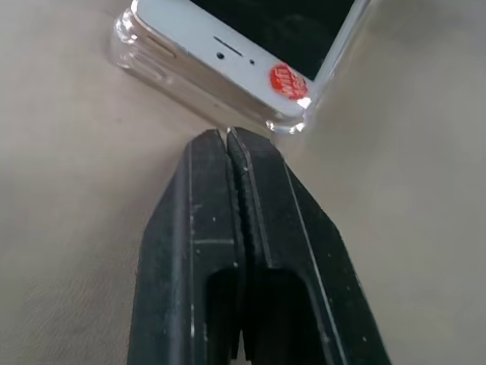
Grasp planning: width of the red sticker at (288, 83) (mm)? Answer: Somewhere near 12 mm.
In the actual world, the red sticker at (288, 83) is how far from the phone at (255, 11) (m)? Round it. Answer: That's roughly 0.03 m.
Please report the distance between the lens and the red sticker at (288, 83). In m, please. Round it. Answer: I'd say 0.12 m.
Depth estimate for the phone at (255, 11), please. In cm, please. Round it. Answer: The camera is 13 cm from the phone at (255, 11).
